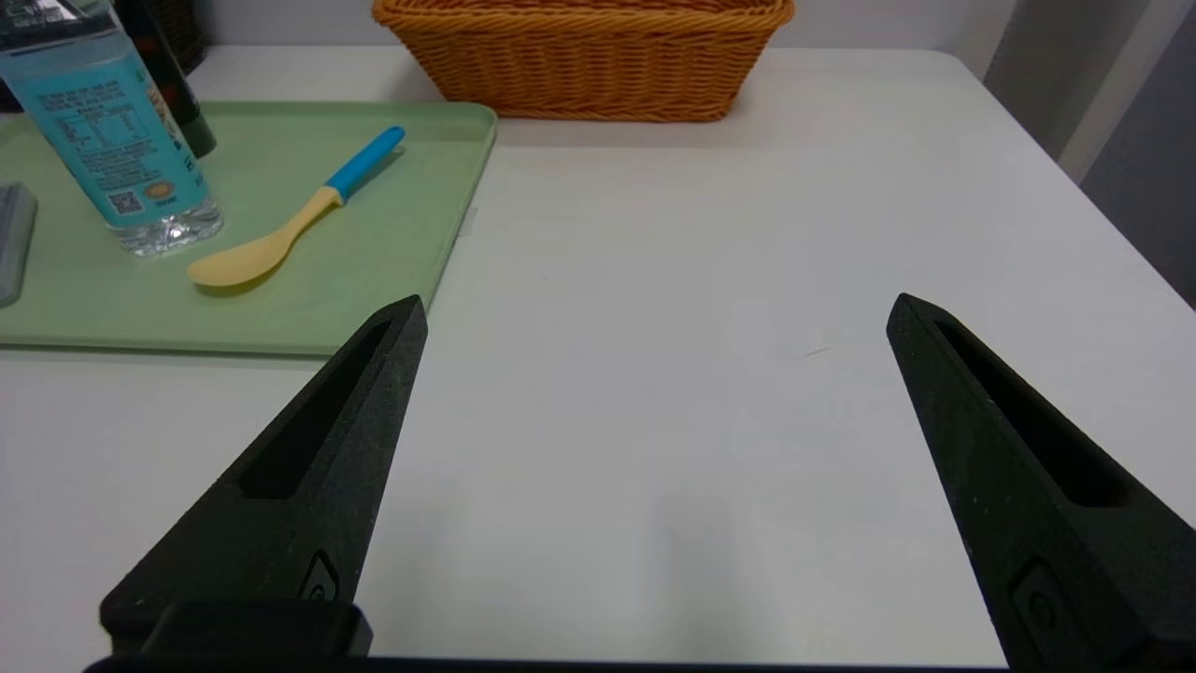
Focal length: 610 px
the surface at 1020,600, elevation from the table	13.7cm
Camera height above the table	21.5cm
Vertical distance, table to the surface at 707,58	5.6cm
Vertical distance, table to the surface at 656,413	0.0cm
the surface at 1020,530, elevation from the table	14.3cm
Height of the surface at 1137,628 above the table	15.2cm
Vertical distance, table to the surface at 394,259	0.0cm
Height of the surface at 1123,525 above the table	15.1cm
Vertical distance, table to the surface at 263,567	15.4cm
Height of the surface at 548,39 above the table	7.0cm
